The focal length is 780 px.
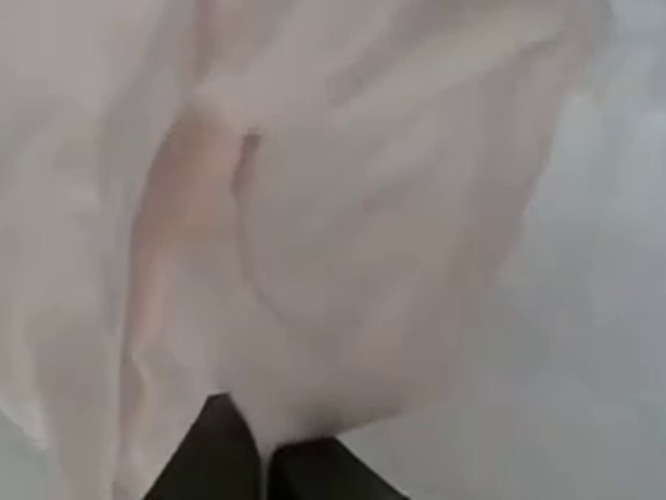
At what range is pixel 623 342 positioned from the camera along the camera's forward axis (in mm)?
190

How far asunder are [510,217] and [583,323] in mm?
29

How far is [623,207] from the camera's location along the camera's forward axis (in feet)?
0.612

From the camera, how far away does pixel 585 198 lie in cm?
18.7

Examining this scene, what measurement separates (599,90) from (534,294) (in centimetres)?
4.6

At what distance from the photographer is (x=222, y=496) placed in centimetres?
7.2

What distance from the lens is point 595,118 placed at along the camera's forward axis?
0.606 ft

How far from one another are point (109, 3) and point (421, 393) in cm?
11.5

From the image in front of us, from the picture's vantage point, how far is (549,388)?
191 millimetres

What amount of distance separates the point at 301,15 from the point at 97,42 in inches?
1.77

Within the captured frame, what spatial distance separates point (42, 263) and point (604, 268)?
12.8 centimetres

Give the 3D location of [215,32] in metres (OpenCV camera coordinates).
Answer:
(-0.026, -0.047, 0.170)

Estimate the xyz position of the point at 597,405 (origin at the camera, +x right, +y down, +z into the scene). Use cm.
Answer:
(5.9, 3.6, 19.1)

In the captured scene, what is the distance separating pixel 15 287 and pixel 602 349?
13.6 centimetres

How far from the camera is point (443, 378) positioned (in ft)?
0.627

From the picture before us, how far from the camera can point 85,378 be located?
178 mm

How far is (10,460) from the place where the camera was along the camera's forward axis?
0.650 ft

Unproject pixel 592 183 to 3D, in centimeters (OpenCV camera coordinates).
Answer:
(5.5, -1.4, 18.6)
